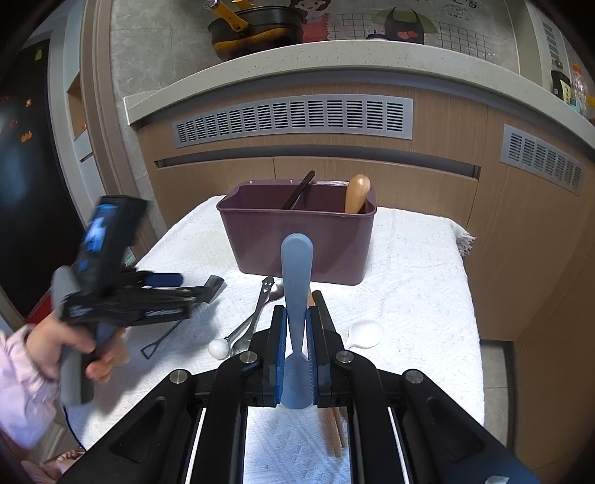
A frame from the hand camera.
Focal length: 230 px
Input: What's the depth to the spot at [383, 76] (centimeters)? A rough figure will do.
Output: 29 centimeters
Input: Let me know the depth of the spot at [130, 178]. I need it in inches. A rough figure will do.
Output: 23 inches
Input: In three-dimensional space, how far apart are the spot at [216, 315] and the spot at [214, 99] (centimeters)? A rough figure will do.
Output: 47 centimeters
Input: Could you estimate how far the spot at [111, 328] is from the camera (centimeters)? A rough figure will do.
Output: 14 centimeters
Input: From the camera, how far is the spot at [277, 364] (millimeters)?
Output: 75 millimeters
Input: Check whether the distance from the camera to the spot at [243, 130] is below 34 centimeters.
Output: no
